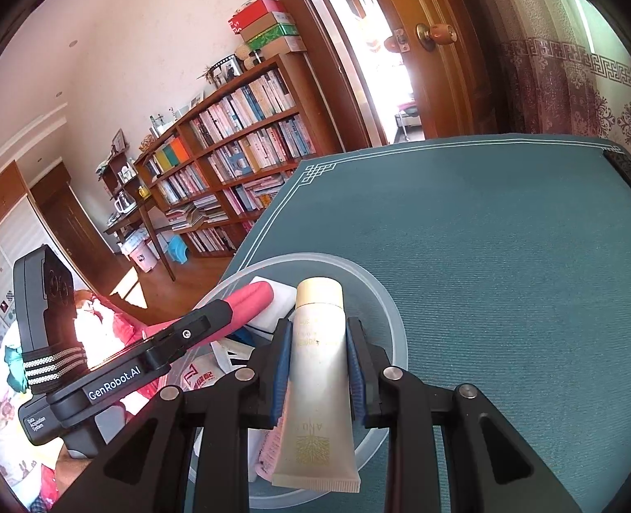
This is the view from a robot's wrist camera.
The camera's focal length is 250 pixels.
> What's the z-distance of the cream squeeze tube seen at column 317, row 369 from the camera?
0.092 meters
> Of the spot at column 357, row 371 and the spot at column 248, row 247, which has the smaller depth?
the spot at column 357, row 371
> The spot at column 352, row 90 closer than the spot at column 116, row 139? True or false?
true
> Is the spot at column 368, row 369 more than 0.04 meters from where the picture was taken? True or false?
true
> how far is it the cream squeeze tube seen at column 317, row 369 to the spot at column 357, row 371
0.019 meters
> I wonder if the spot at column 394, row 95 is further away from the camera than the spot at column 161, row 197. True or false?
true
